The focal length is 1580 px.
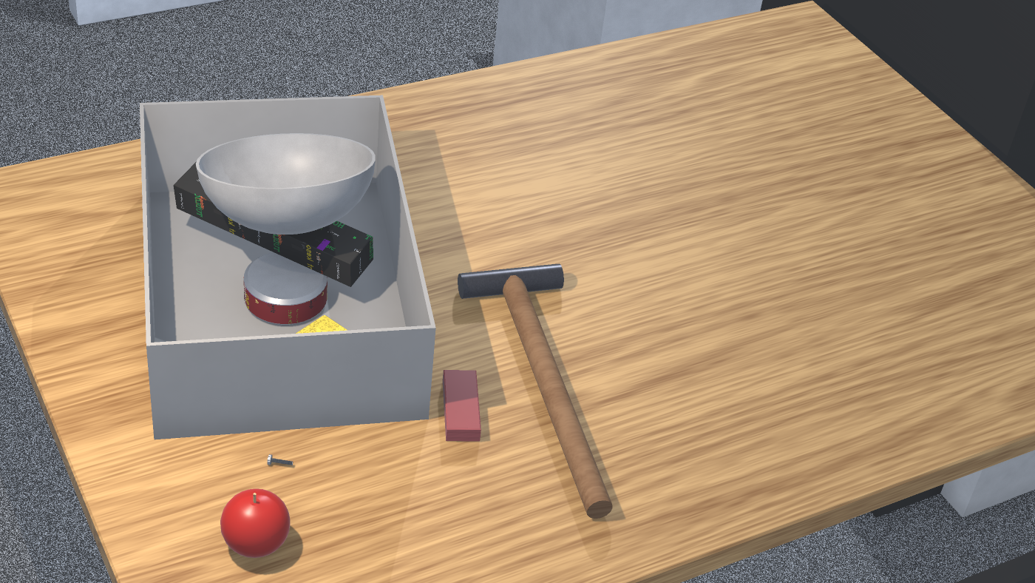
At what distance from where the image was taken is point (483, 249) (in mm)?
1735

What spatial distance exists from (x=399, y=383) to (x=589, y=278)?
31.0 centimetres

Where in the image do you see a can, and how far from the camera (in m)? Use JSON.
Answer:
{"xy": [283, 290], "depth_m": 1.596}

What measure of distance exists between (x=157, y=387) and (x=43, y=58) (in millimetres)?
1971

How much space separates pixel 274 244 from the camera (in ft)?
5.332

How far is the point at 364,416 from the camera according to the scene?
1.512 m

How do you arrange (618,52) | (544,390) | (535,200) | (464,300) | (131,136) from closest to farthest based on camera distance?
(544,390), (464,300), (535,200), (618,52), (131,136)

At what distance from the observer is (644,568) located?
141.5cm

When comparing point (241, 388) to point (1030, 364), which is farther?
point (1030, 364)

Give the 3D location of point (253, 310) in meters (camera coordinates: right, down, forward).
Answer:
(-0.268, 0.019, 1.606)

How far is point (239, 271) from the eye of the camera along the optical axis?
5.462 feet

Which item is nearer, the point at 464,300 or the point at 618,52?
the point at 464,300

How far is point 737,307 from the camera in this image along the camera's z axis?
1701mm

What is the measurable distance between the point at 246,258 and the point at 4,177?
0.304 m

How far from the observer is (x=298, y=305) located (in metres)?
1.591

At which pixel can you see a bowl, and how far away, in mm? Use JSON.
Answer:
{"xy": [286, 171], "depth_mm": 1649}

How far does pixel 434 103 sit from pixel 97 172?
416mm

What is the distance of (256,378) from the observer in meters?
1.452

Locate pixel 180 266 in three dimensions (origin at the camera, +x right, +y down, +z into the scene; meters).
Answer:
(-0.355, -0.026, 1.662)
